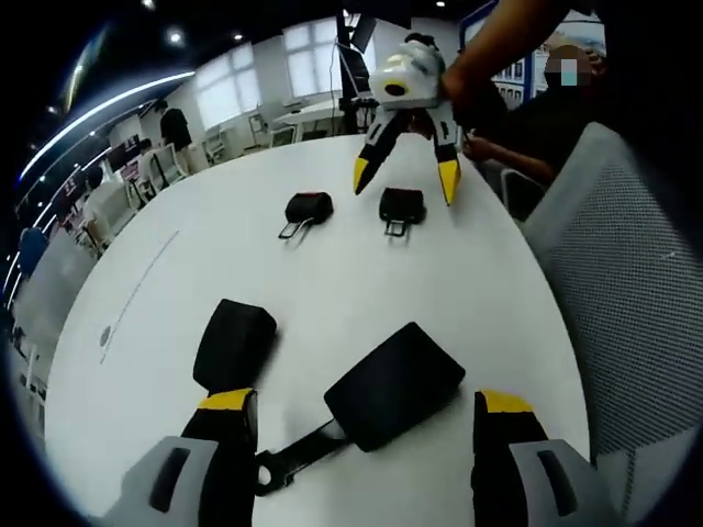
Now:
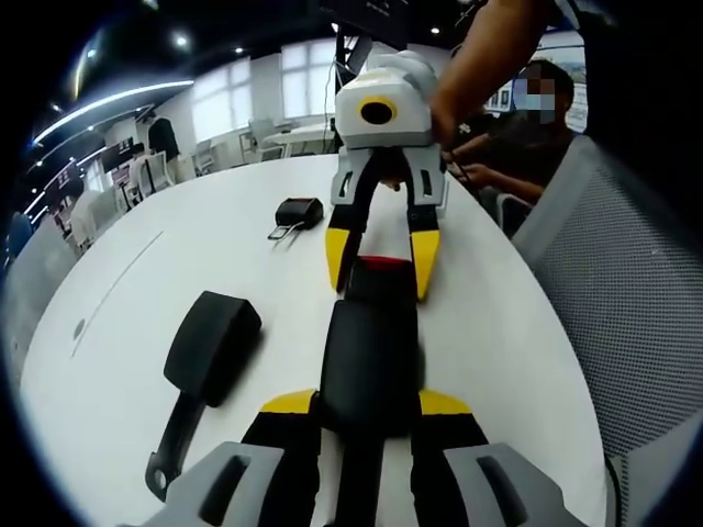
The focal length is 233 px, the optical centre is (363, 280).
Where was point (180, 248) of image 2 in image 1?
[197, 249]
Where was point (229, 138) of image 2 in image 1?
[238, 122]
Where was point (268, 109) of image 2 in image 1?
[276, 90]
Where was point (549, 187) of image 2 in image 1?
[560, 175]
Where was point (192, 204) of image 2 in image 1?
[205, 200]
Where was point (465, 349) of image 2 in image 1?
[461, 349]
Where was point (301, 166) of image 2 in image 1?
[311, 151]
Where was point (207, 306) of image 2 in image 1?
[226, 314]
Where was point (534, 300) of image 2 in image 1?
[537, 297]
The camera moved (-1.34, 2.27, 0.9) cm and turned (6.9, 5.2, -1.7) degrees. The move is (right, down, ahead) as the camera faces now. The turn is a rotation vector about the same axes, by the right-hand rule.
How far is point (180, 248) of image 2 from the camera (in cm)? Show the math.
In image 1: (197, 249)
Lens distortion: too large to triangulate
Depth ≈ 25.0 cm
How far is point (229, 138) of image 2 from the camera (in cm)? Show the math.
In image 1: (238, 122)
Lens distortion: too large to triangulate
Depth ≈ 310.3 cm
